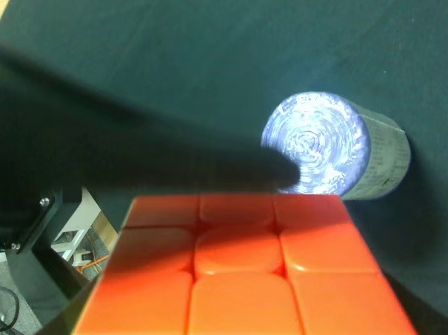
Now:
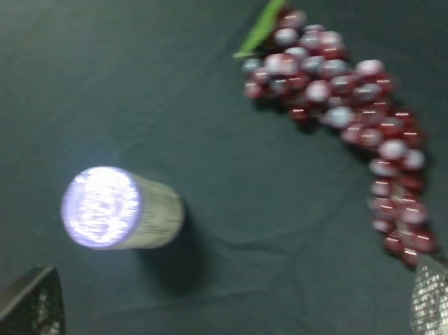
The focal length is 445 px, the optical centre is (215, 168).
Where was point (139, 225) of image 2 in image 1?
[363, 176]
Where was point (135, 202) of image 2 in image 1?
[358, 144]
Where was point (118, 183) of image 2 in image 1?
[333, 115]
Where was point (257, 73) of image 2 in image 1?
out of view
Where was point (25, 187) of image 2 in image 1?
[209, 117]
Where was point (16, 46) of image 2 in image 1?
out of view
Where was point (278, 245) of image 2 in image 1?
out of view
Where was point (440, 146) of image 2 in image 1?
out of view
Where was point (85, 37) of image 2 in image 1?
out of view
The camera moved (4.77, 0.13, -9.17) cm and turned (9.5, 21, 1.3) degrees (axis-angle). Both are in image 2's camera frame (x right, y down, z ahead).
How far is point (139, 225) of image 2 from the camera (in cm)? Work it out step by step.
Same point in image 1: (363, 176)
Lens distortion: small
Without the rotation = (363, 176) rotated by (-9.5, -21, -1.3) degrees = (196, 248)
Disparity in x = 196 − 139 = 57 px
Pixels from centre = 196 − 215 = -19 px
Depth = (focal length × move right − pixels from centre × move ahead) ÷ disparity = (445 × 4.77 − (-19) × (-9.17)) ÷ 57 = (2122.65 − 174.23) ÷ 57 = 1948.42 ÷ 57 = 34.2 cm
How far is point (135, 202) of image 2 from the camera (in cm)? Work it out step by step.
Same point in image 1: (358, 144)
Lens distortion: small
Without the rotation = (358, 144) rotated by (-9.5, -21, -1.3) degrees = (190, 217)
Disparity in x = 190 − 135 = 55 px
Pixels from centre = 190 − 215 = -25 px
Depth = (focal length × move right − pixels from centre × move ahead) ÷ disparity = (445 × 4.77 − (-25) × (-9.17)) ÷ 55 = (2122.65 − 229.25) ÷ 55 = 1893.4 ÷ 55 = 34.4 cm
